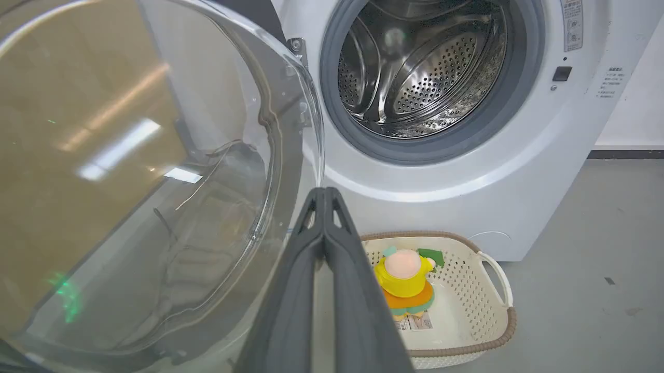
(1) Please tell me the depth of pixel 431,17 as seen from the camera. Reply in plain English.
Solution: It's about 65.4 cm away.
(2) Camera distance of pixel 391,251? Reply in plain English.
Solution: Its depth is about 52.2 cm.
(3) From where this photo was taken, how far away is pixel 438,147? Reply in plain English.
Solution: Maybe 48.1 cm.
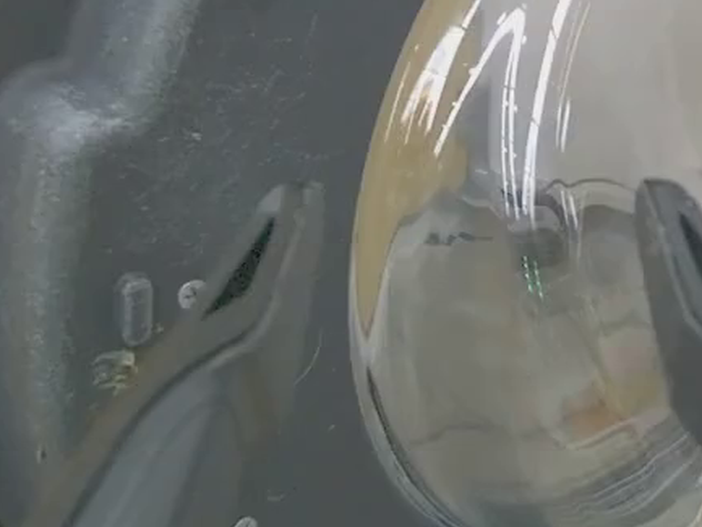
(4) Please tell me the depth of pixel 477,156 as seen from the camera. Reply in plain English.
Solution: It's about 20.9 cm away.
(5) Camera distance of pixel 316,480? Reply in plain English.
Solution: Its depth is about 25.1 cm.
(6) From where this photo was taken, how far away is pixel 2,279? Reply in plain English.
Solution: Maybe 19.0 cm.
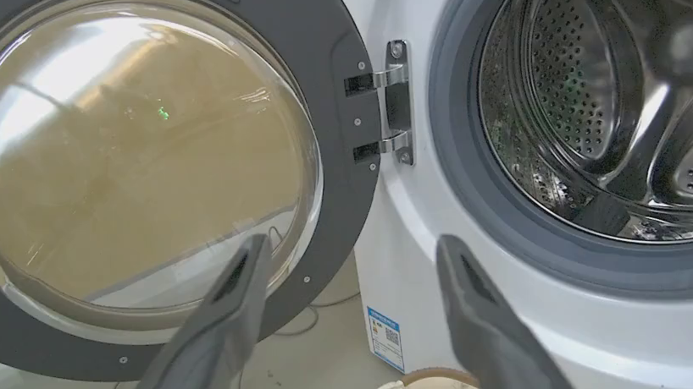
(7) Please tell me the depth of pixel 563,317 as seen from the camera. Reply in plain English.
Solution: It's about 42.9 cm away.
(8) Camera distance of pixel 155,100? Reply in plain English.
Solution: Its depth is about 35.5 cm.
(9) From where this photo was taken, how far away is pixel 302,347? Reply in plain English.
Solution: Maybe 81.3 cm.
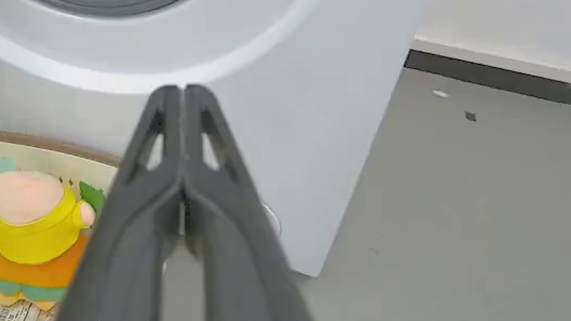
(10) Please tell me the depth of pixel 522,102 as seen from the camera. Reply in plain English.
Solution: It's about 103.9 cm away.
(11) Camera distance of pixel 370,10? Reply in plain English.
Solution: Its depth is about 41.5 cm.
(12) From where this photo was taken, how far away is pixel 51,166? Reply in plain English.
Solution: Maybe 57.6 cm.
